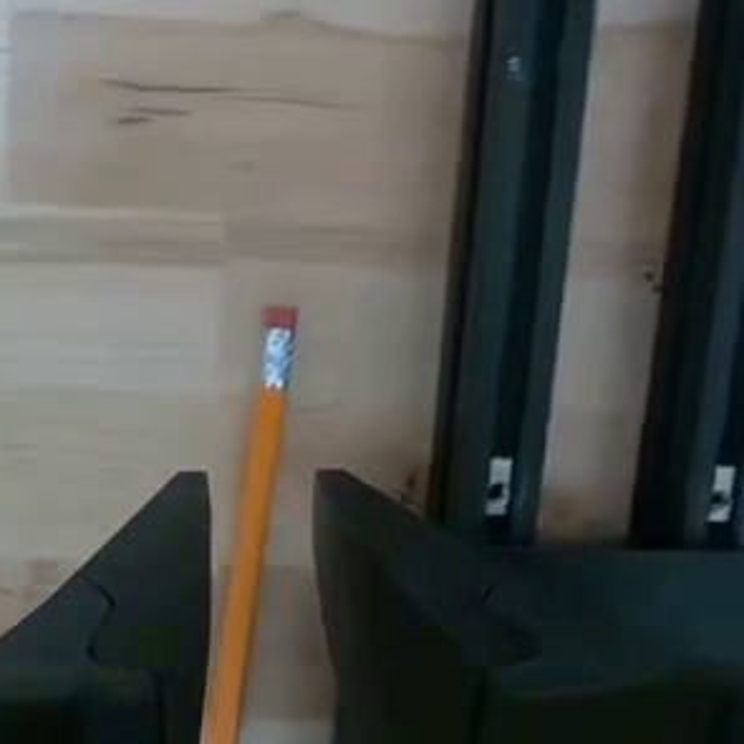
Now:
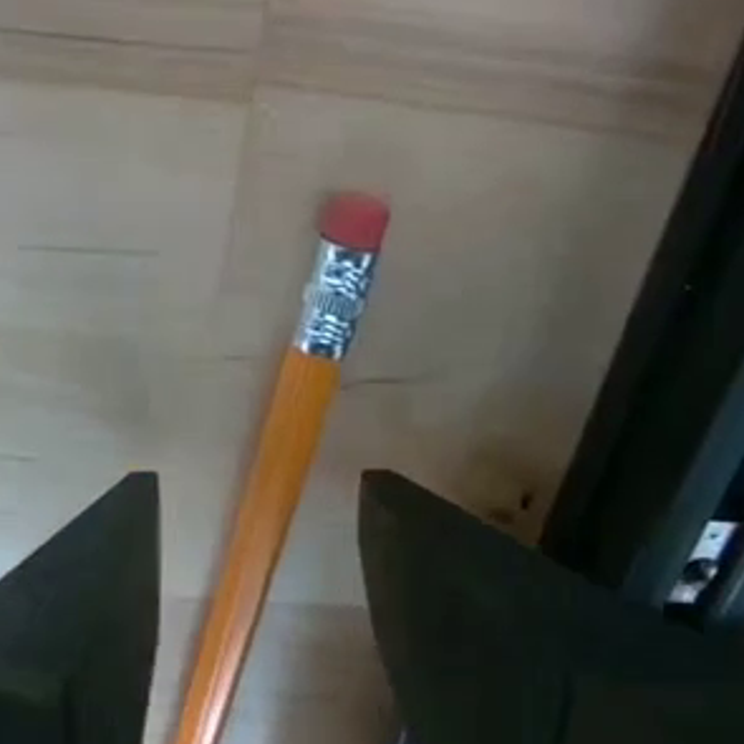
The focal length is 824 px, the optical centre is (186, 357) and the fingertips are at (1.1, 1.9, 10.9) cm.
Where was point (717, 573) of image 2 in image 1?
[510, 493]
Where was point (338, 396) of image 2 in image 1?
[287, 415]
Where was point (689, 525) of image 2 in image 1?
[483, 462]
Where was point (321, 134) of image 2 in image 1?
[261, 278]
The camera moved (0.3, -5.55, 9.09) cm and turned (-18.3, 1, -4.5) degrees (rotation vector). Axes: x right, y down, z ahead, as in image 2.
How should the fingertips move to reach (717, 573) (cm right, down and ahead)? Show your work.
Same point in image 1: (510, 493)
Lens distortion: small
Without the rotation = (510, 493) rotated by (18.3, -1, 4.5) degrees = (490, 252)
Shift in y = 252 - 573 = -321 px
Pixels from centre = 252 - 357 = -105 px
Depth = (focal length · move down - pixels from centre · move ahead) / shift = (824 · (-5.55) - (-105) · 9.09) / (-321) = (-4573.2 - (-954.45)) / (-321) = -3618.75 / (-321) = 11.3 cm
Right of the camera = (x - centre x) · depth / focal length = (717 - 186) · 11.3 / 824 = 7.3 cm
Down from the camera = (y - centre y) · depth / focal length = (573 - 357) · 11.3 / 824 = 3.0 cm
Offset = (right, down, depth) - fingertips = (7.3, 3.0, 11.3) - (1.1, 1.9, 10.9) = (6.2, 1.1, 0.4) cm
Between the fingers? no
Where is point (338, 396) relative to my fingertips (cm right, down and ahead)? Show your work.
Same point in image 1: (287, 415)
Lens distortion: small
Without the rotation = (287, 415) rotated by (18.3, -1, 4.5) degrees = (281, 155)
Shift in y = 155 - 396 = -241 px
Pixels from centre = 155 - 357 = -202 px
Depth = (focal length · move down - pixels from centre · move ahead) / shift = (824 · (-5.55) - (-202) · 9.09) / (-241) = (-4573.2 - (-1836.18)) / (-241) = -2737.02 / (-241) = 11.4 cm
Right of the camera = (x - centre x) · depth / focal length = (338 - 186) · 11.4 / 824 = 2.1 cm
Down from the camera = (y - centre y) · depth / focal length = (396 - 357) · 11.4 / 824 = 0.5 cm
Offset = (right, down, depth) - fingertips = (2.1, 0.5, 11.4) - (1.1, 1.9, 10.9) = (1.0, -1.4, 0.5) cm
Between the fingers? maybe
